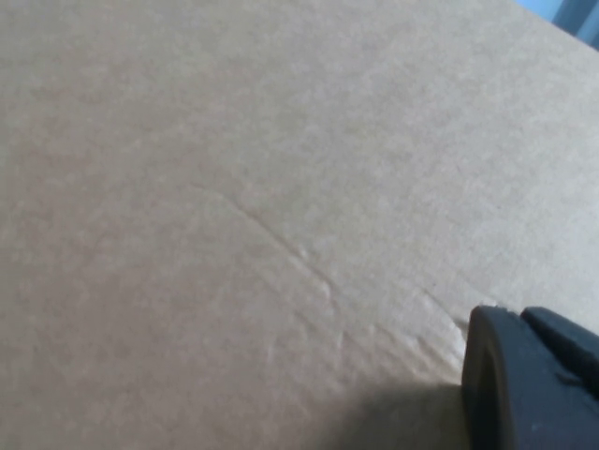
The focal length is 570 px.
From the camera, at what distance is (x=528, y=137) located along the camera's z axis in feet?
0.580

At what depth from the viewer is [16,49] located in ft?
0.526

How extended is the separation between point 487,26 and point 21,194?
170 mm

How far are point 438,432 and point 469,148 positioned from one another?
8.8cm

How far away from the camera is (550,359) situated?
0.093 m

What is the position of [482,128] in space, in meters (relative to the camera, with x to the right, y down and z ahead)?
(0.058, -0.032, 0.175)

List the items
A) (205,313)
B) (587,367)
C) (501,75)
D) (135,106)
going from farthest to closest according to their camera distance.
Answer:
1. (501,75)
2. (135,106)
3. (205,313)
4. (587,367)

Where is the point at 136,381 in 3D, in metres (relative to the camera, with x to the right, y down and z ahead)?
(-0.031, 0.029, 0.111)

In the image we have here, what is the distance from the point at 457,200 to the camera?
0.508 feet

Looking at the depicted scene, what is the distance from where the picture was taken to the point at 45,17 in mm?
171

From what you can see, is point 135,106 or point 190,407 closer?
point 190,407

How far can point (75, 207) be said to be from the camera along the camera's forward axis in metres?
0.132

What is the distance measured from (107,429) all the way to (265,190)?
6.7 cm

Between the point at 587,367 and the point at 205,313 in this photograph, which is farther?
the point at 205,313

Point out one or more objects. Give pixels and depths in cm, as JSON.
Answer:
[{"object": "shoe box", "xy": [234, 187], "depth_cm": 14.4}]

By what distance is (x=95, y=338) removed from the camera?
0.114 meters

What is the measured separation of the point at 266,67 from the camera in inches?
6.85
